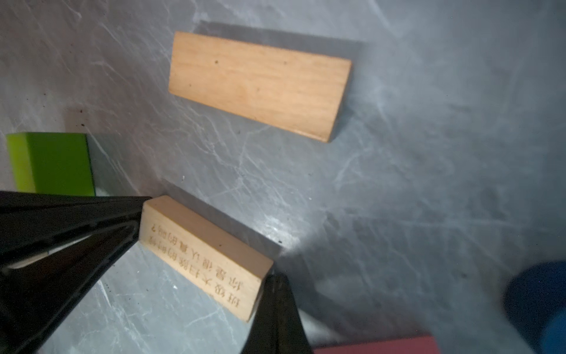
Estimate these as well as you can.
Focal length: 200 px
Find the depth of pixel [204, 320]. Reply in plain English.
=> The z-distance from the camera to pixel [204, 320] is 12.3 centimeters.
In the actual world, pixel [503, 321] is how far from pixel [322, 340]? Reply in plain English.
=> The 3D distance between pixel [503, 321] and pixel [322, 340] comes to 6.6 centimeters.
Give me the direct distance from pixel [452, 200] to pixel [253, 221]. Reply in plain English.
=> Measured point to point, pixel [452, 200] and pixel [253, 221] are 7.9 centimeters apart.
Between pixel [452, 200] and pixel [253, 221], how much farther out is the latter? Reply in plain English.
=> Pixel [253, 221] is farther from the camera than pixel [452, 200] by 3.2 centimeters.
